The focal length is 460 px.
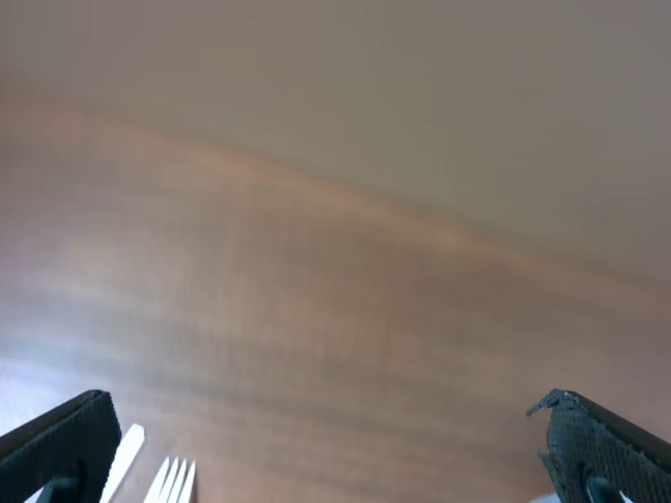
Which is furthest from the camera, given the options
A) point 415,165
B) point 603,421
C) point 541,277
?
point 541,277

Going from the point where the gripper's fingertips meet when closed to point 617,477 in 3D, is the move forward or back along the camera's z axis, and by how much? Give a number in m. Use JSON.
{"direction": "back", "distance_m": 0.021}

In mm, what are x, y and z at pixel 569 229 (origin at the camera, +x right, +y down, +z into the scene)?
(238, -22, 460)

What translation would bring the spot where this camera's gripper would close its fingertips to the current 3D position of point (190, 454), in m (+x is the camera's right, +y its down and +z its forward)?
(-0.099, 0.107, 0.217)

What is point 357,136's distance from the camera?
42.5 centimetres

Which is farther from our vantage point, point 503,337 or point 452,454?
point 503,337

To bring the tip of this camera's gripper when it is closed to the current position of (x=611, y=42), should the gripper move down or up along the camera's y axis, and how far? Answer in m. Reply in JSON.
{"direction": "up", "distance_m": 0.177}

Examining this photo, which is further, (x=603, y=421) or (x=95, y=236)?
(x=95, y=236)

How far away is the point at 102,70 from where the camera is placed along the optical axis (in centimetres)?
42.9

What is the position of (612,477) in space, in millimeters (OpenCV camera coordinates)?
(46, 38, 75)

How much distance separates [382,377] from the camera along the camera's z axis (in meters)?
0.374

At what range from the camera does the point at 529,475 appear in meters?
0.356

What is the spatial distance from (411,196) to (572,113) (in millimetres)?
167

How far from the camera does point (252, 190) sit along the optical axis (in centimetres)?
45.2

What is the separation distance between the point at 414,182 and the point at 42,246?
33.9 centimetres

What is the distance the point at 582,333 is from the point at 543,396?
0.090 meters

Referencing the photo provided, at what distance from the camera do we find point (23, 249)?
0.368 m

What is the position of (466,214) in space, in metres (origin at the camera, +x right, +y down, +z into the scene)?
(0.137, -0.039, 0.477)

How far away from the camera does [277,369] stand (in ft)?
1.179

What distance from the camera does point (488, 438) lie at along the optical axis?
36.6 centimetres

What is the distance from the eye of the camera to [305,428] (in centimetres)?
33.9

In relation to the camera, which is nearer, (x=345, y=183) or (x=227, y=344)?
(x=227, y=344)

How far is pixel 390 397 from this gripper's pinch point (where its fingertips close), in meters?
0.288

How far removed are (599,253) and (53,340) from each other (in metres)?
0.513

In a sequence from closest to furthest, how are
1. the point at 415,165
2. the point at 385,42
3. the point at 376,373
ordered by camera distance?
the point at 385,42
the point at 376,373
the point at 415,165

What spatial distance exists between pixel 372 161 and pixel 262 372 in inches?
8.86

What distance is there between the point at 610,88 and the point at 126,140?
0.429 metres
